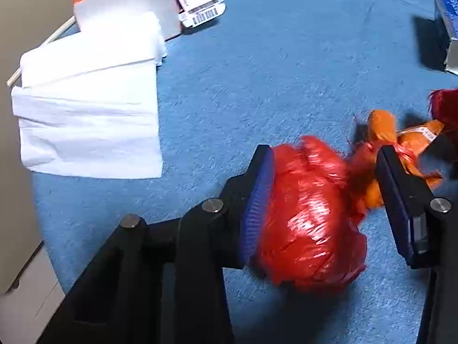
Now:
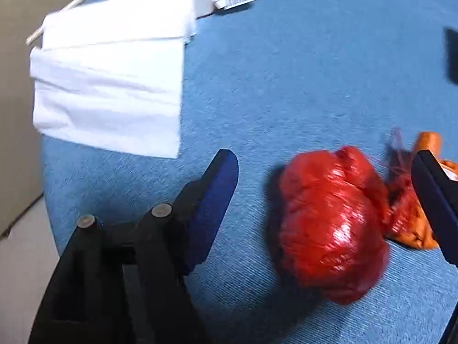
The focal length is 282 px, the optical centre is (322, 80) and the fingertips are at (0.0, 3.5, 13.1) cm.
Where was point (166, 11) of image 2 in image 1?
[135, 35]
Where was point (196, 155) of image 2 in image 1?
[178, 173]
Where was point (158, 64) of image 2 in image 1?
[133, 87]
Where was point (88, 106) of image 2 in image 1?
[72, 137]
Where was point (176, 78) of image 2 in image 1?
[152, 100]
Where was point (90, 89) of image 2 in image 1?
[71, 120]
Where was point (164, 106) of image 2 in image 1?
[143, 128]
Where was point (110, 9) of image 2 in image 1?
[83, 41]
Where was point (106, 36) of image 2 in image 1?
[82, 68]
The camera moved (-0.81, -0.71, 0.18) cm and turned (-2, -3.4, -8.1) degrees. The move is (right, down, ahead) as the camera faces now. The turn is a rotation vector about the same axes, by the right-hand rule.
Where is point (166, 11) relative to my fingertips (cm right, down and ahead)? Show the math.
In image 1: (135, 35)
Lens distortion: too large to triangulate
Estimated depth ≈ 18.1 cm
Right of the camera ≈ -11.5 cm
Down from the camera ≈ -5.1 cm
Offset = (right, down, depth) - fingertips = (-11.5, -5.1, 18.1) - (0.0, 3.5, 13.1) = (-11.5, -8.6, 5.0) cm
Is that point where the fingertips would close? no
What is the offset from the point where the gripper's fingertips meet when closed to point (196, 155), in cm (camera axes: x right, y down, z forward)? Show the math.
In image 1: (178, 173)
Lens distortion: too large to triangulate
Estimated depth ≈ 15.7 cm
Right of the camera ≈ -7.8 cm
Down from the camera ≈ 4.6 cm
Offset = (right, down, depth) - fingertips = (-7.8, 4.6, 15.7) - (0.0, 3.5, 13.1) = (-7.8, 1.1, 2.6) cm
Is that point where the fingertips would close? no
